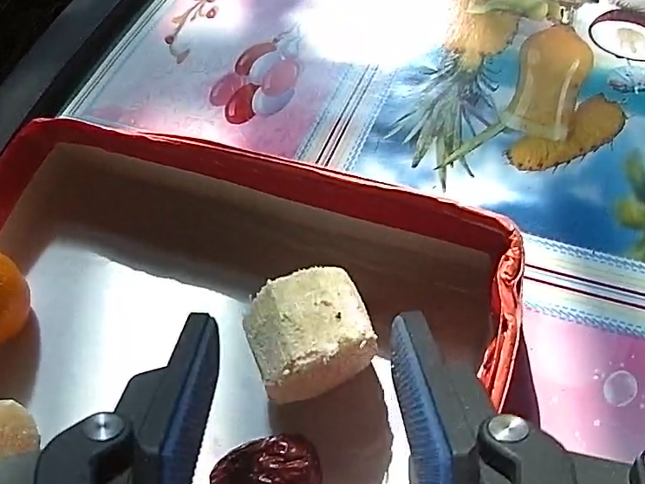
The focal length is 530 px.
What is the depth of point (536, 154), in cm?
16.2
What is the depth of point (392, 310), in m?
0.146
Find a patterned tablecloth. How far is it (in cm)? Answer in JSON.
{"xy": [611, 281], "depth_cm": 13.2}
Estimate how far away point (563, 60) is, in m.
0.178
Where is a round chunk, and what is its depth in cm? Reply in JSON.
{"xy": [310, 345], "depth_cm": 11.9}
